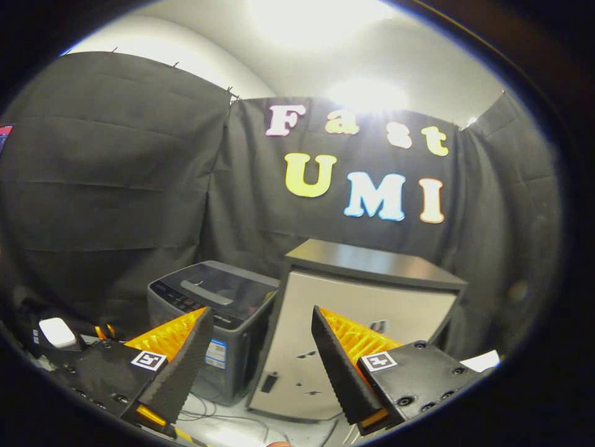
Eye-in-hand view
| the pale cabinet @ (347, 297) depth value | 0.33 metres |
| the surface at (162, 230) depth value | 0.97 metres |
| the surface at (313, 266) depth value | 0.34 metres |
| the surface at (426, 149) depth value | 1.11 metres |
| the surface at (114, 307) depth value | 0.67 metres |
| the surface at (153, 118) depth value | 0.79 metres |
